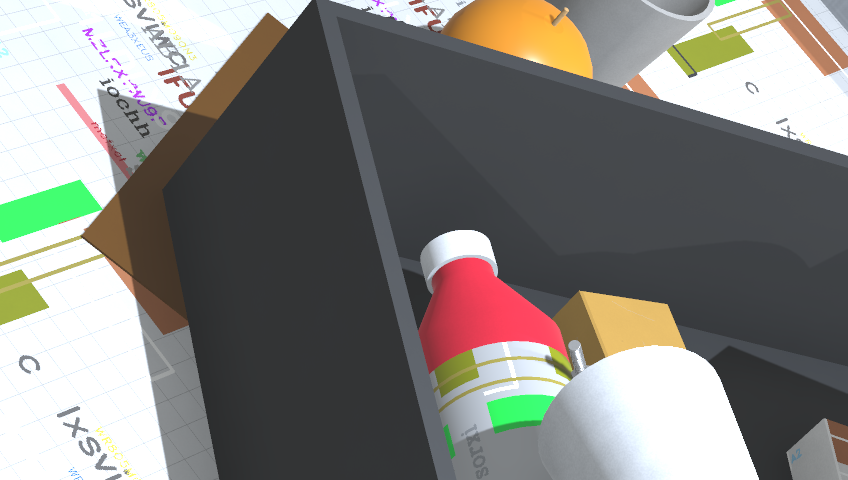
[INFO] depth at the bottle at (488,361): 42.7 inches
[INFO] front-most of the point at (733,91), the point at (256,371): the point at (256,371)
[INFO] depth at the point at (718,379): 40.5 inches
